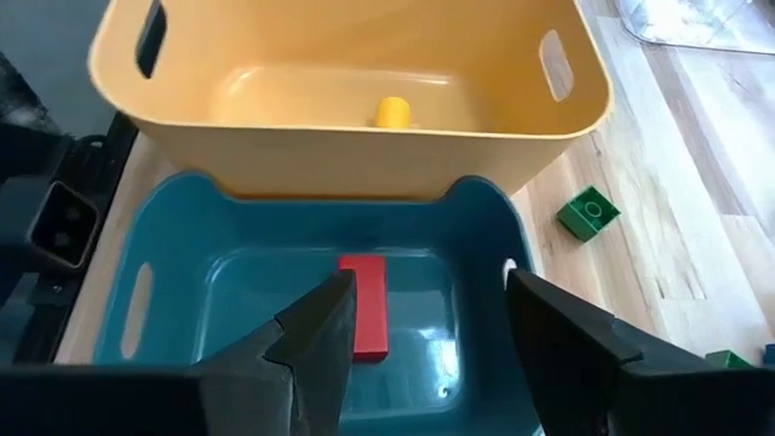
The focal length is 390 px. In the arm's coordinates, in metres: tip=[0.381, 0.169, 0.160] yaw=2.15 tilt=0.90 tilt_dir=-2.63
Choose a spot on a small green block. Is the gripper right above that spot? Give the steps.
Small green block: at (587, 213)
Going straight down, the gripper lands at: (388, 377)
Gap right in the picture ≈ 0.151 m
Gap up in the picture ≈ 0.119 m
Picture right, in the arm's axes = (cos(yaw), sin(yaw)) = (cos(2.15), sin(2.15)) = (-0.547, 0.837)
Picture up, in the arm's axes = (-sin(yaw), cos(yaw)) = (-0.837, -0.547)
Move = gap right · picture right + gap up · picture up = 0.151 · (-0.547, 0.837) + 0.119 · (-0.837, -0.547) = (-0.182, 0.061) m
Goal = tip + move = (0.381, 0.169) + (-0.182, 0.061) = (0.199, 0.230) m
Distance to move = √((-0.182)² + 0.061²) = 0.192 m
Lined up (within 0.02 m)? 0.192 ≥ 0.02, so no
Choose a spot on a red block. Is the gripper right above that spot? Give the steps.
Red block: at (372, 346)
Going straight down, the gripper lands at: (388, 377)
Gap right in the picture ≈ -0.012 m
Gap up in the picture ≈ 0.011 m
Picture right, in the arm's axes = (cos(yaw), sin(yaw)) = (cos(2.15), sin(2.15)) = (-0.547, 0.837)
Picture up, in the arm's axes = (-sin(yaw), cos(yaw)) = (-0.837, -0.547)
Move = gap right · picture right + gap up · picture up = -0.012 · (-0.547, 0.837) + 0.011 · (-0.837, -0.547) = (-0.003, -0.016) m
Goal = tip + move = (0.381, 0.169) + (-0.003, -0.016) = (0.378, 0.153) m
Distance to move = √((-0.003)² + (-0.016)²) = 0.016 m
Lined up (within 0.02 m)? 0.016 < 0.02, so yes
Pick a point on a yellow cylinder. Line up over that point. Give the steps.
Yellow cylinder: at (394, 110)
Going straight down, the gripper lands at: (388, 377)
Gap right in the picture ≈ -0.001 m
Gap up in the picture ≈ 0.194 m
Picture right, in the arm's axes = (cos(yaw), sin(yaw)) = (cos(2.15), sin(2.15)) = (-0.547, 0.837)
Picture up, in the arm's axes = (-sin(yaw), cos(yaw)) = (-0.837, -0.547)
Move = gap right · picture right + gap up · picture up = -0.001 · (-0.547, 0.837) + 0.194 · (-0.837, -0.547) = (-0.162, -0.107) m
Goal = tip + move = (0.381, 0.169) + (-0.162, -0.107) = (0.219, 0.062) m
Distance to move = √((-0.162)² + (-0.107)²) = 0.194 m
Lined up before moving (within 0.02 m)? 0.194 ≥ 0.02, so no
